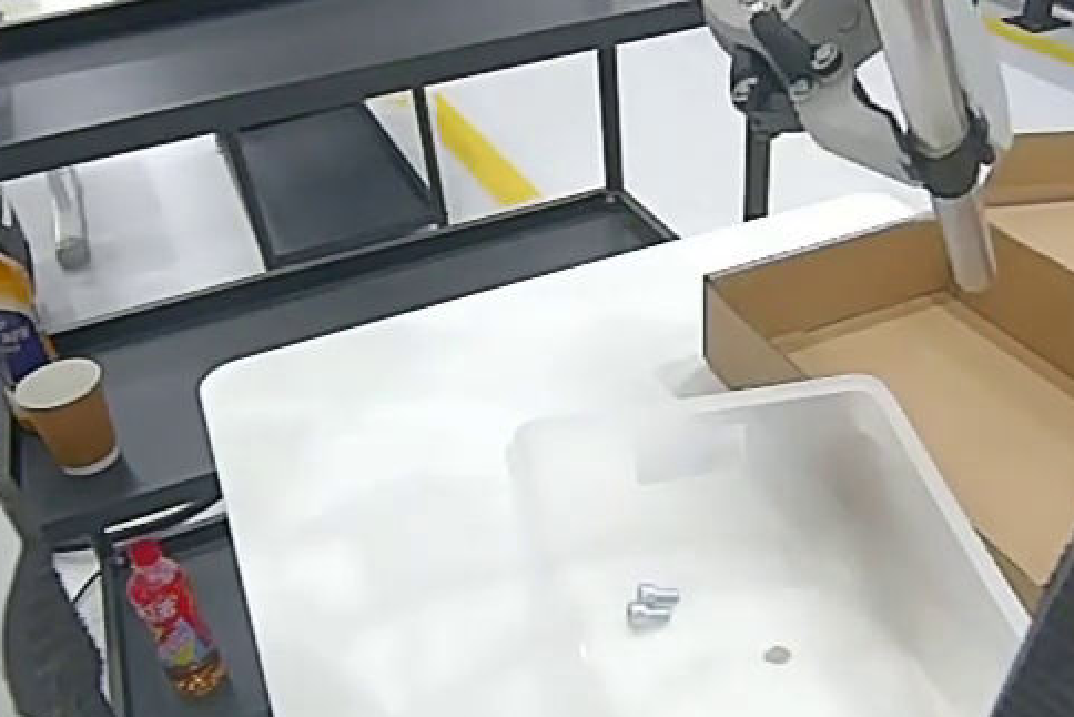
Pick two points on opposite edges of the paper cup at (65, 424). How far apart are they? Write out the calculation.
Real span ≈ 11.9 cm
Edges: (51, 362), (77, 475)
Apparent span = √((77 - 51)² + (475 - 362)²) = 116 px
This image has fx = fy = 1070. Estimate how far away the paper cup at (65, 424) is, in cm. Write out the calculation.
Distance from the camera = focal length × real span / apparent span = 1070 × 11.9 / 116 = 109.8 cm
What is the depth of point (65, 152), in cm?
87.5
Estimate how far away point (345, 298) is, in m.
1.29
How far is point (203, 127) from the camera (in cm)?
90.8
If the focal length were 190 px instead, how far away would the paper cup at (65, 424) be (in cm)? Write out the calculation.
Distance from the camera = focal length × real span / apparent span = 190 × 11.9 / 116 = 19.5 cm
